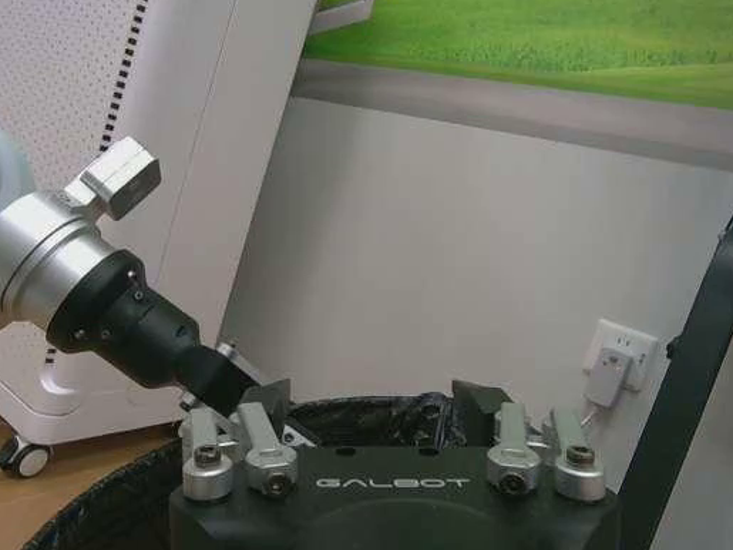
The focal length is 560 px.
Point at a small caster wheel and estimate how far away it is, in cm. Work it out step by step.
Pixel: (22, 459)
Endpoints: (13, 475), (26, 441)
Apparent size = √((26 - 13)² + (475 - 441)²) = 36 px
Real size ≈ 4.9 cm
Depth = focal length · real size / apparent size = 560 · 4.9 / 36 = 76.2 cm
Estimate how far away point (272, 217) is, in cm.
126.4
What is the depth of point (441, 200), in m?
1.036
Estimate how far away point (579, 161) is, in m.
0.906
